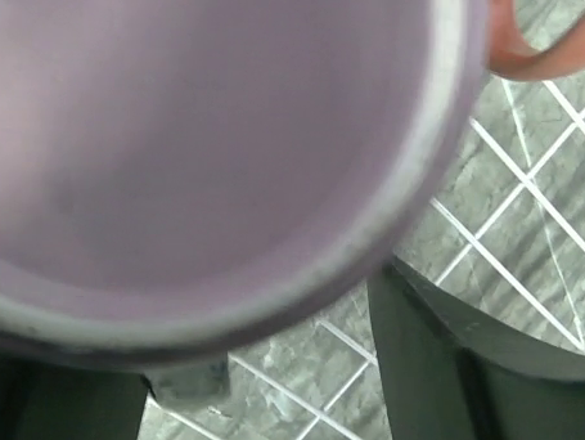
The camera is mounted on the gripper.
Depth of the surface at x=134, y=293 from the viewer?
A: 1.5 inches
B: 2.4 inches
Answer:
B
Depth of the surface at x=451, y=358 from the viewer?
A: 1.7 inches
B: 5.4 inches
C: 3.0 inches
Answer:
C
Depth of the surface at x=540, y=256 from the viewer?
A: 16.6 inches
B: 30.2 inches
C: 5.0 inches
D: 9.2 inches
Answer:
D
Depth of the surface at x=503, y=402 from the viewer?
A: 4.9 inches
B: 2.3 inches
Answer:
B
